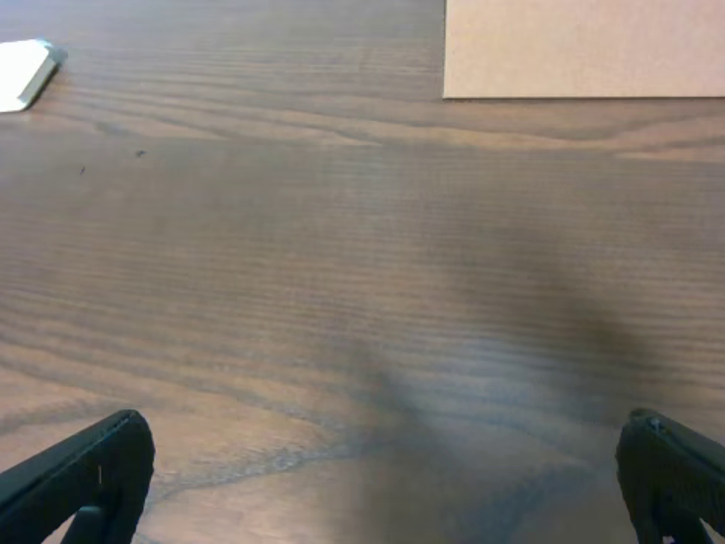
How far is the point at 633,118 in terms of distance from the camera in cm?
29.6

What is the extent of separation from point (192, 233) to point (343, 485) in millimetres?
160

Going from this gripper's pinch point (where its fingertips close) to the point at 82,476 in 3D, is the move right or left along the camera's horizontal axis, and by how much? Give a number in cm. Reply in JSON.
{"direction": "left", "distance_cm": 4.8}

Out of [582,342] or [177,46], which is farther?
[177,46]

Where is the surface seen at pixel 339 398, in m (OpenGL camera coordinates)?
(-0.010, -0.054, -0.212)

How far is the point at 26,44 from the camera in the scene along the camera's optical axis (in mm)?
388

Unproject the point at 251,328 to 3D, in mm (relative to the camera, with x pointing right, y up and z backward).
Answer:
(-53, -27, -237)

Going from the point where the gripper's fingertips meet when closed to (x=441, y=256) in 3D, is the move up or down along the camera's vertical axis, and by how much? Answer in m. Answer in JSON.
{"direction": "up", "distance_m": 0.043}

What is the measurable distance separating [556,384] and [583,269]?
64 mm

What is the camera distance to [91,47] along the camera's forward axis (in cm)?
40.5

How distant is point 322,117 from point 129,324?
17.6cm

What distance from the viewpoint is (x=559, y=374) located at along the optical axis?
0.208 m

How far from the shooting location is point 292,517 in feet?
0.614

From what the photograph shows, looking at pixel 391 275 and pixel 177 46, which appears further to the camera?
pixel 177 46

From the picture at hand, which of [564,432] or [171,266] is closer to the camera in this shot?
[564,432]

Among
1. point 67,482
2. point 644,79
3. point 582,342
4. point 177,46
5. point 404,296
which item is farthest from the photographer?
point 177,46

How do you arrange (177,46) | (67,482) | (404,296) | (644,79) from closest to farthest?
(67,482), (404,296), (644,79), (177,46)

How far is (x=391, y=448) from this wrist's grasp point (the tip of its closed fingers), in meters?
0.110

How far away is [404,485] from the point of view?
7.45 inches

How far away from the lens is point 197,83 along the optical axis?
36.1 cm

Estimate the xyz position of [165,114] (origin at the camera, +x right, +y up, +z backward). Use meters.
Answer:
(-0.137, 0.110, -0.343)

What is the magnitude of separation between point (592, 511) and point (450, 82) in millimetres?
251

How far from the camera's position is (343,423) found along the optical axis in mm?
206

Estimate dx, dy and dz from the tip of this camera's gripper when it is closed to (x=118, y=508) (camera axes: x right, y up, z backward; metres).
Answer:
(-0.047, -0.008, 0.006)

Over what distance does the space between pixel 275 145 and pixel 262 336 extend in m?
0.136

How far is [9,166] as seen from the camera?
32.6cm

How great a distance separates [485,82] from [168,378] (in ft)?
0.827
